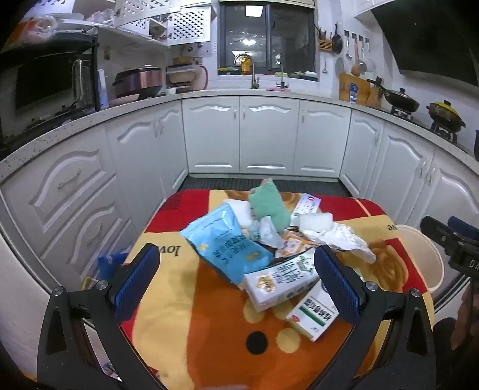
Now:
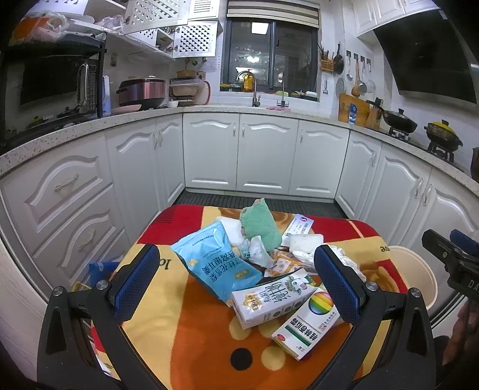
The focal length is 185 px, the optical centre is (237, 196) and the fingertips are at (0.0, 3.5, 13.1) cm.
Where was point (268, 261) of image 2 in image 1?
[278, 241]
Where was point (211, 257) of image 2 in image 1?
[222, 240]
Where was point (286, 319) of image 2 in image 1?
[299, 300]
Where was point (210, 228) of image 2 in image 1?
[218, 211]
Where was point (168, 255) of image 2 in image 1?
[177, 242]
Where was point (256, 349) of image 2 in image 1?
[271, 331]
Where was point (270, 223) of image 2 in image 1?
[279, 203]
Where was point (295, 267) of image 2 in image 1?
[306, 246]
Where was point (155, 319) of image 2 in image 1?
[168, 308]
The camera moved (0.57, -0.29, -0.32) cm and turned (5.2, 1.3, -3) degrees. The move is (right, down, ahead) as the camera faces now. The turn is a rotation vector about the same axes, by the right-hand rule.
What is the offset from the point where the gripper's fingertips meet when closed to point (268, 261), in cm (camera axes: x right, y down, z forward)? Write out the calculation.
In image 1: (278, 241)
Lens distortion: small
Corrected for the turn = (278, 241) rotated by (-5.2, -1.3, 3) degrees = (272, 261)
Disparity in x = 272 - 268 = 4 px, too small to triangulate
Estimated depth ≈ 26.2 cm
Right of the camera ≈ 4.7 cm
Down from the camera ≈ 9.7 cm
From the fingertips = (right, down, depth) - fingertips = (4.7, 9.7, 26.2) - (0.0, 3.5, 13.1) = (4.7, 6.2, 13.1) cm
Would closing now pinch that exact spot? no
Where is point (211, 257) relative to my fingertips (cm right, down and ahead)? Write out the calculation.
In image 1: (222, 240)
Lens distortion: small
Corrected for the turn = (222, 240) rotated by (-5.2, -1.3, 3) degrees = (215, 257)
Disparity in x = 215 - 211 = 4 px, too small to triangulate
Estimated depth ≈ 24.6 cm
Right of the camera ≈ -3.5 cm
Down from the camera ≈ 8.4 cm
From the fingertips = (right, down, depth) - fingertips = (-3.5, 8.4, 24.6) - (0.0, 3.5, 13.1) = (-3.5, 4.9, 11.5) cm
Would closing now pinch that exact spot? no
